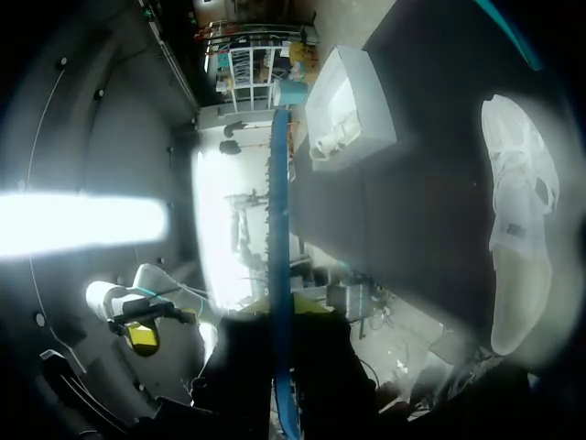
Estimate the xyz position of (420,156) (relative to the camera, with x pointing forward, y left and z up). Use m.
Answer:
(0.302, -0.268, 0.132)

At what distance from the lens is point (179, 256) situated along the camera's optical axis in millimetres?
4136

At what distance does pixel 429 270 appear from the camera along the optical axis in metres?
0.308

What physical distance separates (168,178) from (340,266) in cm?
424.6

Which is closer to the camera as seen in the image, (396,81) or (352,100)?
(396,81)

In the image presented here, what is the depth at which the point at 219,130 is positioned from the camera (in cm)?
456.9

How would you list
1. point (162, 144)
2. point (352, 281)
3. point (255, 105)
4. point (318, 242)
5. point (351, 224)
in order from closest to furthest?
point (351, 224)
point (318, 242)
point (352, 281)
point (162, 144)
point (255, 105)

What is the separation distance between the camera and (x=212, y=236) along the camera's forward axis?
4.556 meters

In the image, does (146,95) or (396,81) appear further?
(146,95)

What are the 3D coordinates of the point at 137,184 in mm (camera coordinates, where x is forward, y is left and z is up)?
(2688, 2679, 680)

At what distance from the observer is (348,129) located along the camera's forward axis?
403 mm

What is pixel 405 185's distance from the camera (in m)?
0.367

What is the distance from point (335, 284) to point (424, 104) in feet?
6.397

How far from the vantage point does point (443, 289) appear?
0.868ft

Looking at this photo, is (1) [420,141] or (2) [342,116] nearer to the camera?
(1) [420,141]

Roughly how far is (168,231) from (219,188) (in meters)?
1.634

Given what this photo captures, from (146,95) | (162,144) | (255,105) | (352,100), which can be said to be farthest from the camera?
(255,105)

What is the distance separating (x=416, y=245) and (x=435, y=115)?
0.890 feet

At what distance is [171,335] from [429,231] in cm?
394.2

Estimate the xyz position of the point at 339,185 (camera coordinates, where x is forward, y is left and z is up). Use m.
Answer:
(0.736, -0.208, 0.145)

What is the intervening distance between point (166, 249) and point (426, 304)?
4.318m

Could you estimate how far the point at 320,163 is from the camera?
64.6cm

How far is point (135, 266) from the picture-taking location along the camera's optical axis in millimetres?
2325
